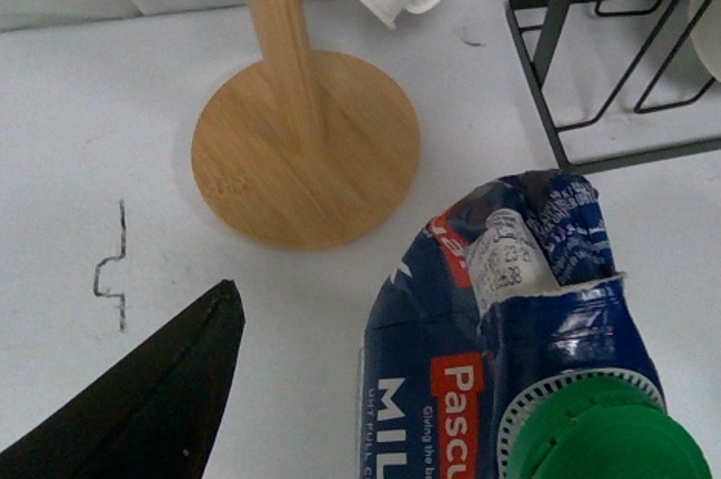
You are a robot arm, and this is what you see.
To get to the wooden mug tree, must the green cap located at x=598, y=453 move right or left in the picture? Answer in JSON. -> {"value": "left"}
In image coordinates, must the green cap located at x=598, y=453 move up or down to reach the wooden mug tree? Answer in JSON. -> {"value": "up"}
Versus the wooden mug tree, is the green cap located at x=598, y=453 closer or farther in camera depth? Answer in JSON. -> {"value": "closer"}
